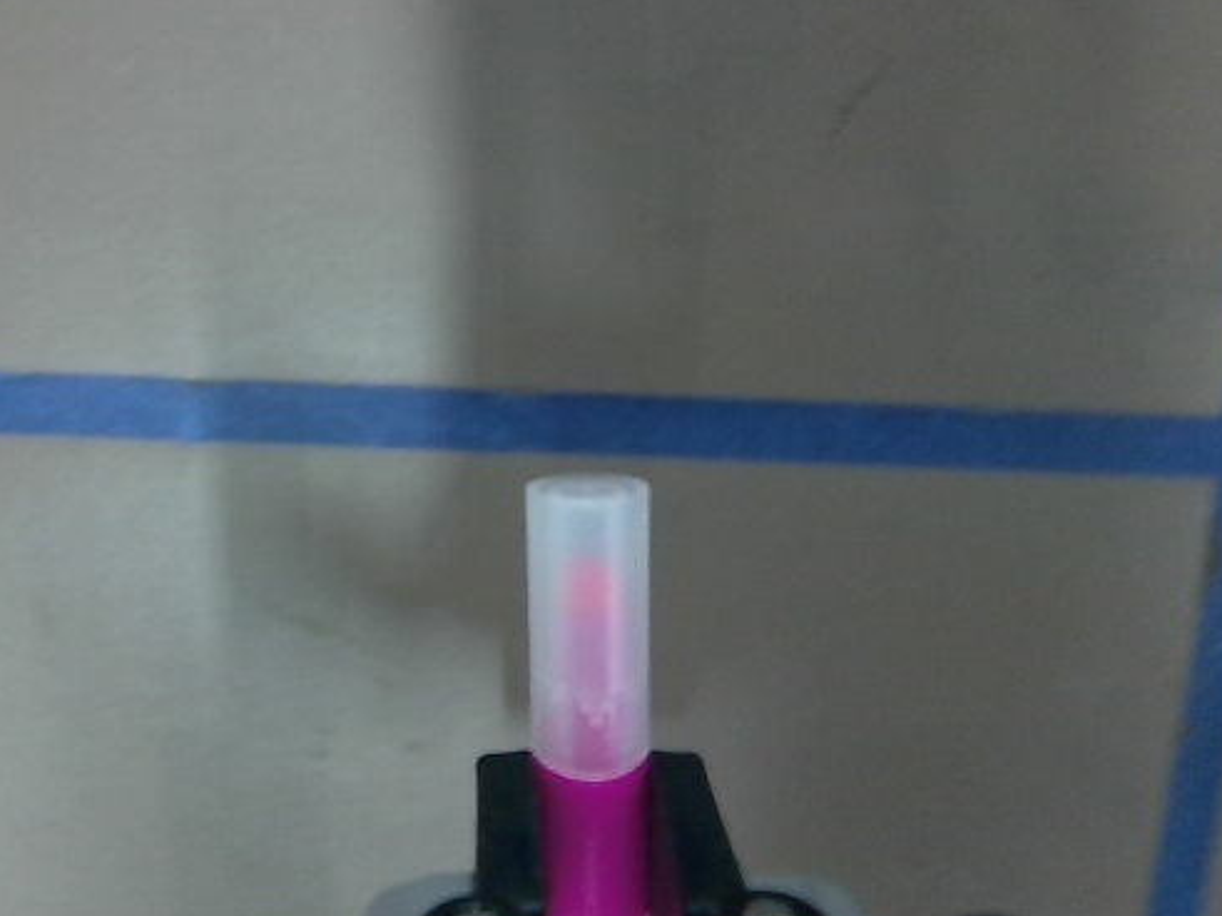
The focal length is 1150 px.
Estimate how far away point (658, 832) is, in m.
0.137
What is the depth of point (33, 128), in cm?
18.5
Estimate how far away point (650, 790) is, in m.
0.145
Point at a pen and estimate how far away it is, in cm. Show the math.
Position in the image: (583, 518)
Edges: (533, 740), (648, 740)
Span in the image = 648 - 533 = 115 px
True span ≈ 1.5 cm
Distance from the camera = focal length * true span / span in the image = 1150 * 1.5 / 115 = 15.0 cm
